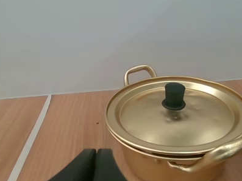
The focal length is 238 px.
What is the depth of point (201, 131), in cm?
24.3
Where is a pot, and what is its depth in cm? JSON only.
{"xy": [179, 162], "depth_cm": 22.2}
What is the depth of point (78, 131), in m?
0.384
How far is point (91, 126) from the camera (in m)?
0.395
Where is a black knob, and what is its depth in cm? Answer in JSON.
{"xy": [173, 97], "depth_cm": 27.0}
